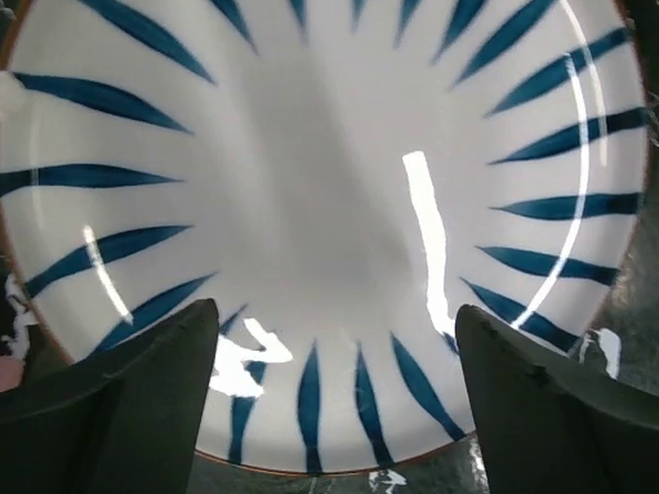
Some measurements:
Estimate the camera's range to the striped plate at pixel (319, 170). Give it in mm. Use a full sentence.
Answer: The distance from the camera to the striped plate at pixel (319, 170) is 164 millimeters.
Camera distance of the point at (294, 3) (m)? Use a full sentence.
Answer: The distance from the camera to the point at (294, 3) is 0.147 meters.
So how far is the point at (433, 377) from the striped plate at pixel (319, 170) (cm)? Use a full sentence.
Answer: The Euclidean distance from the point at (433, 377) to the striped plate at pixel (319, 170) measures 8.8 centimeters.
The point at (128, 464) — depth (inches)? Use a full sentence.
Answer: Looking through the camera, the point at (128, 464) is about 3.5 inches away.
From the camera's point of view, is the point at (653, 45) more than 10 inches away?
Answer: No
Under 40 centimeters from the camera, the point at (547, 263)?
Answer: Yes
